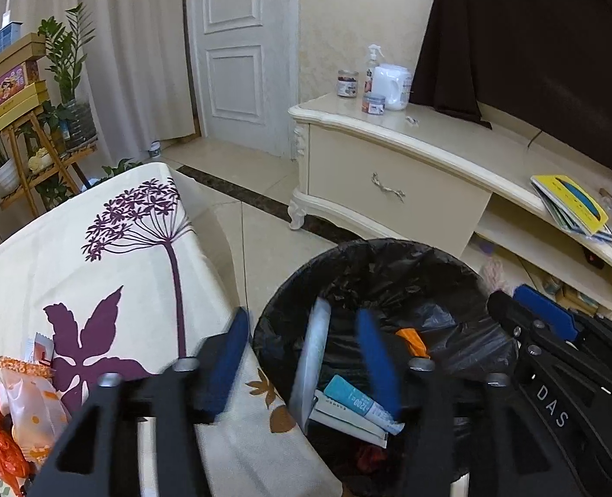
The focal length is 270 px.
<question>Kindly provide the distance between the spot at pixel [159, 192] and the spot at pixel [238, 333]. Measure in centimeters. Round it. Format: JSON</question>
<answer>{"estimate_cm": 22}</answer>
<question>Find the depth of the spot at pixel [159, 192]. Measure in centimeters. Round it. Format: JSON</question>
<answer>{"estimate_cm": 25}</answer>
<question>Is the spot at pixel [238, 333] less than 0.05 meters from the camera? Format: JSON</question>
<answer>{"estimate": false}</answer>
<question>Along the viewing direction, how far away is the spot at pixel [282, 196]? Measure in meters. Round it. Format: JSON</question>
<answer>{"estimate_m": 1.34}</answer>
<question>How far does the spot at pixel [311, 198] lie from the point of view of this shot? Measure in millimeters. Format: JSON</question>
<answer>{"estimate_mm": 1003}</answer>
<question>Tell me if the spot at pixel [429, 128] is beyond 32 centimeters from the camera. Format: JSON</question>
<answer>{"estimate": true}</answer>
